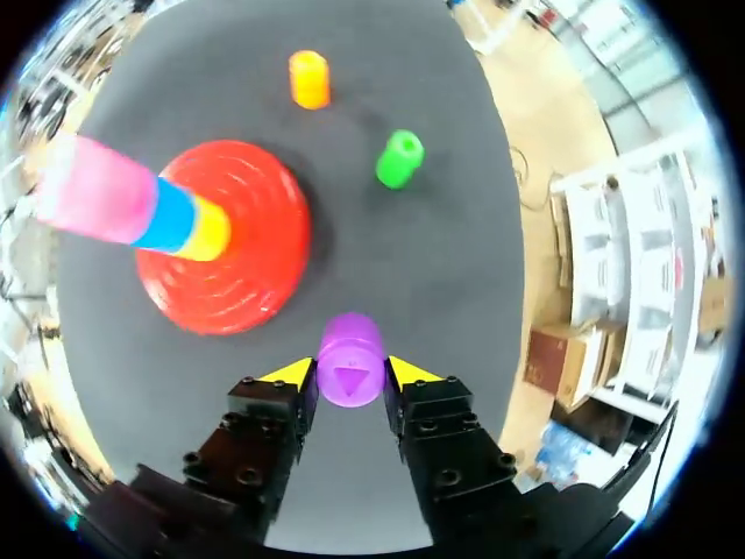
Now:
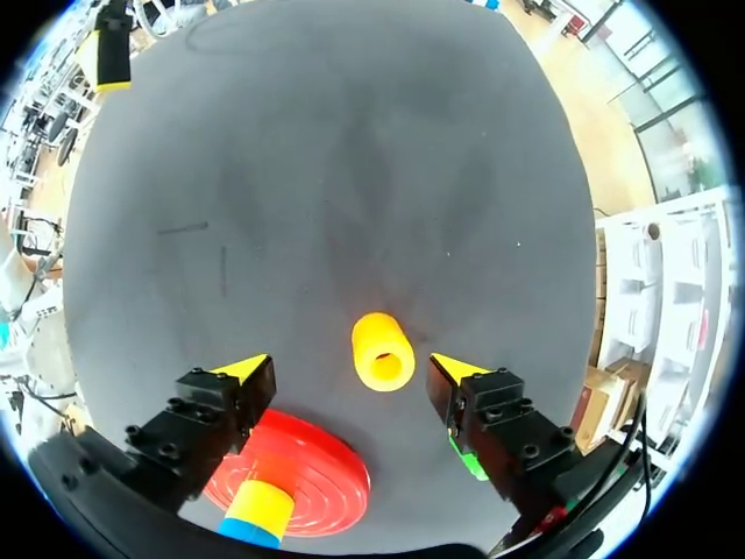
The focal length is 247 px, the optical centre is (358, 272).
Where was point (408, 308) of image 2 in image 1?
[337, 84]
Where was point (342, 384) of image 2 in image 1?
[292, 121]
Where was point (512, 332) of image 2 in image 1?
[413, 104]
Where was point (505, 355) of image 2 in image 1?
[411, 116]
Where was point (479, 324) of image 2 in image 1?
[384, 95]
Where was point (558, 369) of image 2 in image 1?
[470, 144]
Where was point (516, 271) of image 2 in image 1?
[409, 77]
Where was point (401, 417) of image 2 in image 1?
[333, 144]
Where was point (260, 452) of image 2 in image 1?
[219, 161]
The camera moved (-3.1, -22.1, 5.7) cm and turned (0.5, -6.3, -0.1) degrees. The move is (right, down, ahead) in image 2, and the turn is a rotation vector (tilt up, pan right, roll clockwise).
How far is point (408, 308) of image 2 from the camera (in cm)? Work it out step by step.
Match in image 1: (337, 84)
Lens distortion: too large to triangulate
Depth by eye ≈ 15.2 cm
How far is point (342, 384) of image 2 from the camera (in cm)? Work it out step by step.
Match in image 1: (292, 121)
Lens distortion: too large to triangulate
Depth by eye ≈ 15.2 cm
